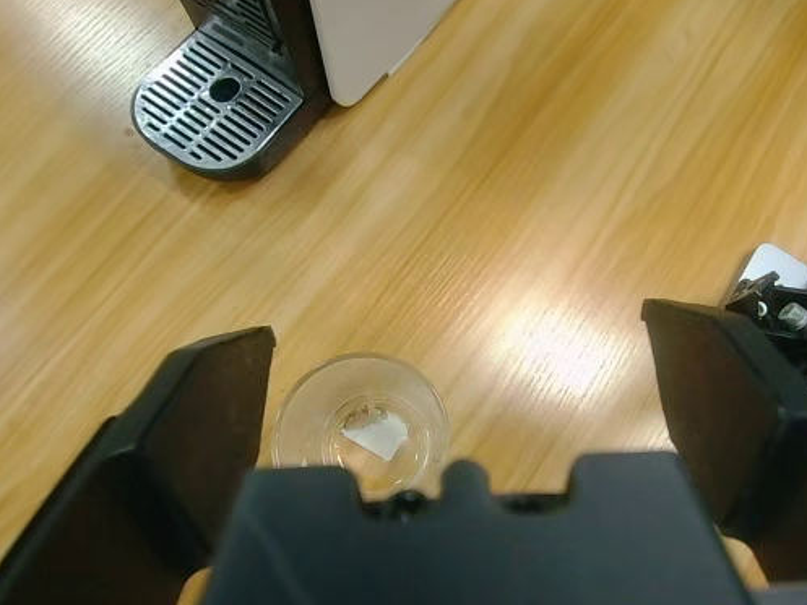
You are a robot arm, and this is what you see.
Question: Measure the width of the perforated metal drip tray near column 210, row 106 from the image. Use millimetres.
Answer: 84 mm

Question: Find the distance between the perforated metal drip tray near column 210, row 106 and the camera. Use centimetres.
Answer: 28.3 cm

